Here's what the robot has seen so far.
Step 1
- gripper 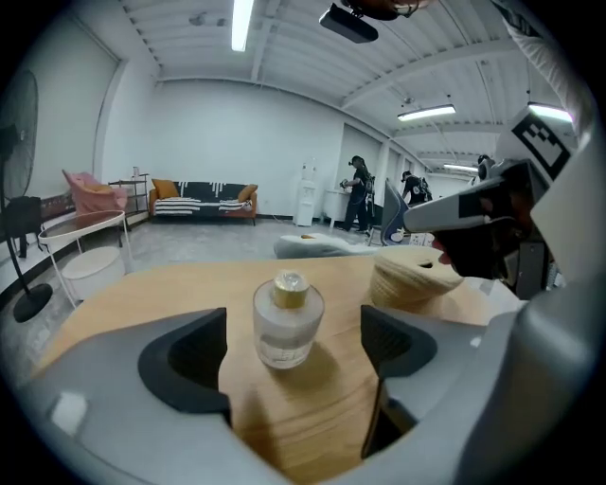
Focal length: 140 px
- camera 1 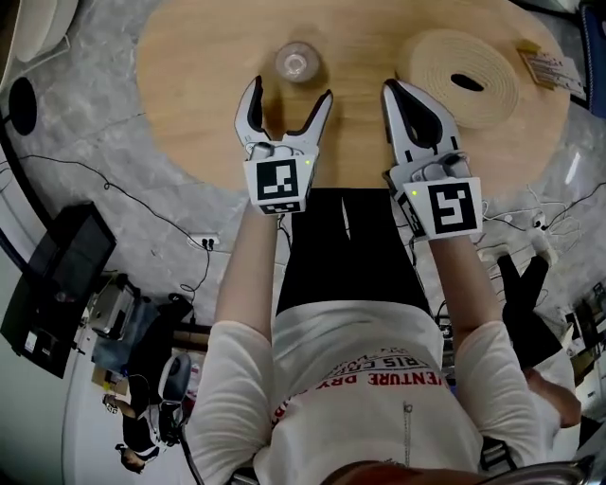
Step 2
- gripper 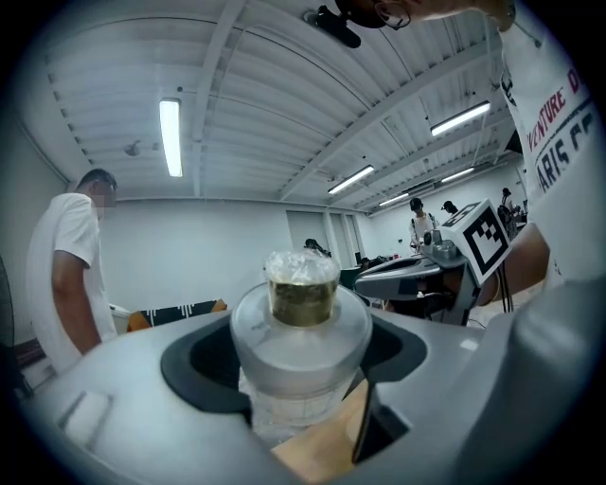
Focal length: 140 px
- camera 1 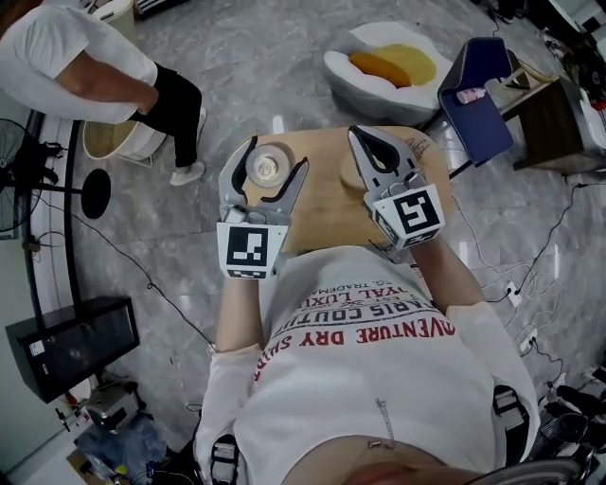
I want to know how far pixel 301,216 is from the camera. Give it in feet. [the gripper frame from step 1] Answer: 9.0ft
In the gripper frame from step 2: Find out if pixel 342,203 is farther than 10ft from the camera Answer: yes
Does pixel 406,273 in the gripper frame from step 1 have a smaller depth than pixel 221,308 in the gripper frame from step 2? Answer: yes
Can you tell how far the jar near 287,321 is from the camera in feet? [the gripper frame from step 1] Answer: 0.3ft
